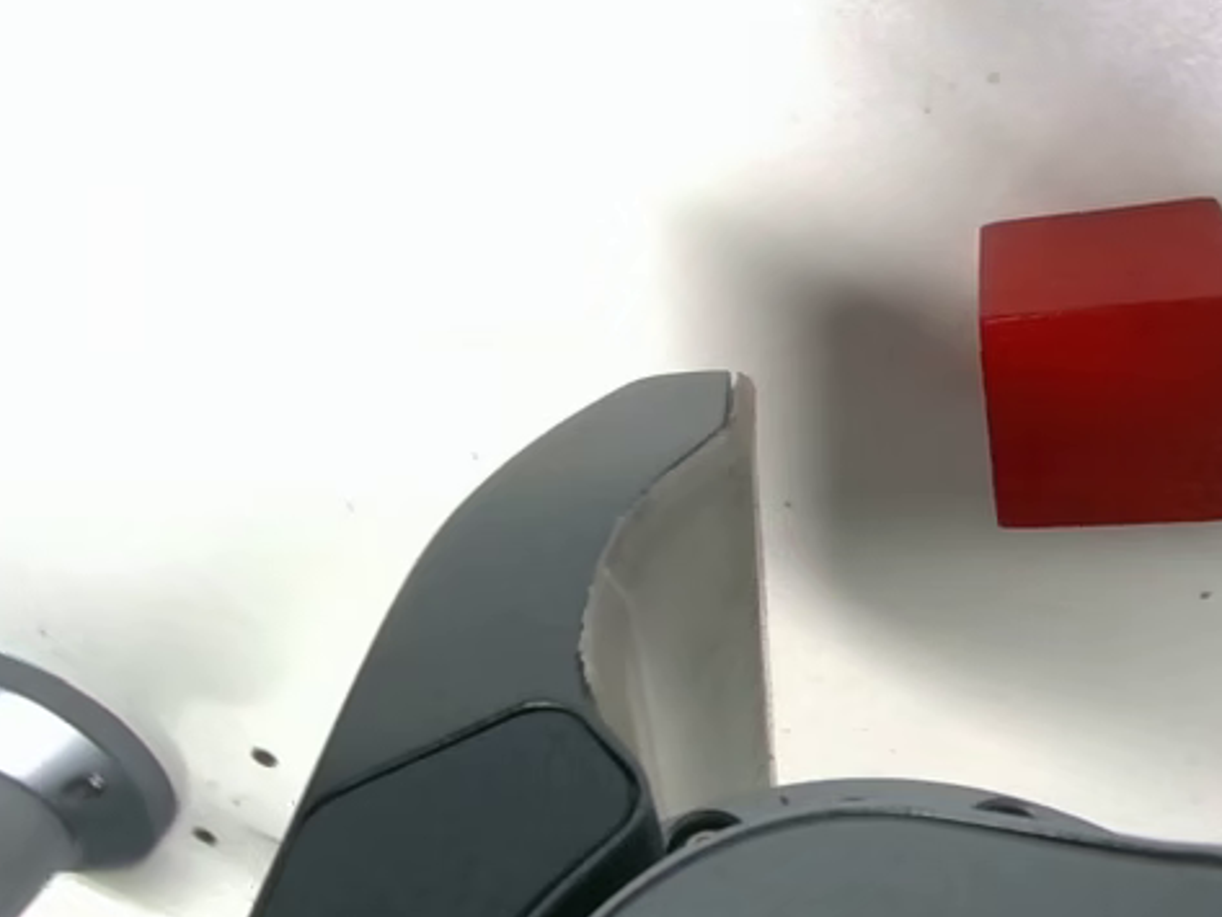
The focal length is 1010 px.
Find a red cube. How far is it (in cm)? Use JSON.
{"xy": [1125, 313], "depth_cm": 14.9}
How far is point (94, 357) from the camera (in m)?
0.248
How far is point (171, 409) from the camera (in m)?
0.252
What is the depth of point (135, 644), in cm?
31.1
